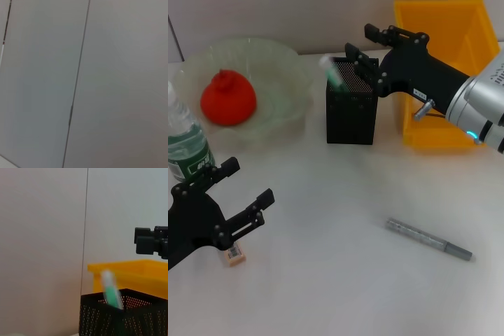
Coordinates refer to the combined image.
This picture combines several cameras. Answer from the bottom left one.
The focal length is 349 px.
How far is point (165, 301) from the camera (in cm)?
38.0
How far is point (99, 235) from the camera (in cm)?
62.9
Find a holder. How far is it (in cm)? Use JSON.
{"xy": [122, 323], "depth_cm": 34.0}
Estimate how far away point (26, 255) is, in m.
0.52
